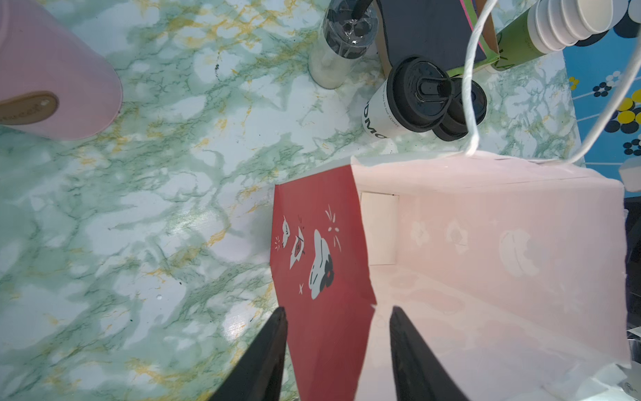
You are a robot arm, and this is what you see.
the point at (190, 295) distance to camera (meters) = 0.317
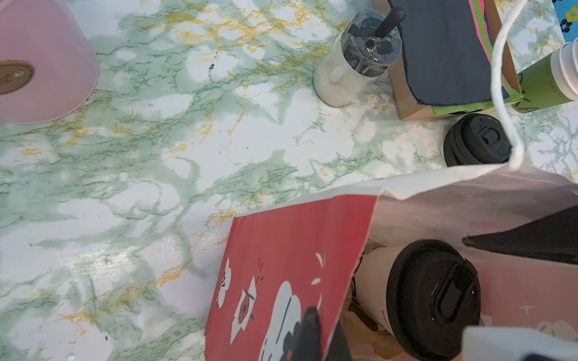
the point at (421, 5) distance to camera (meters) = 0.377
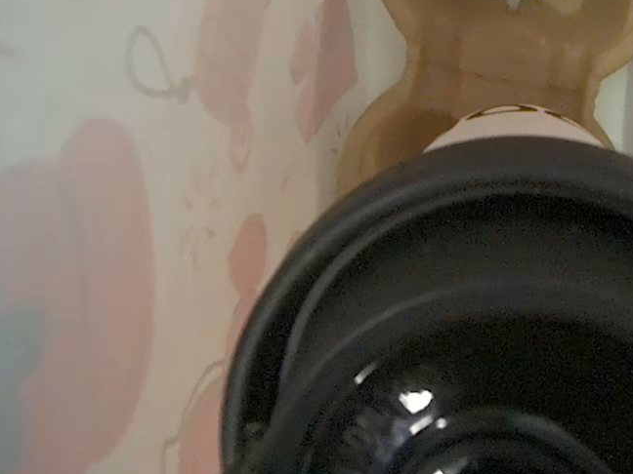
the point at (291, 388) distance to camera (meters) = 0.090
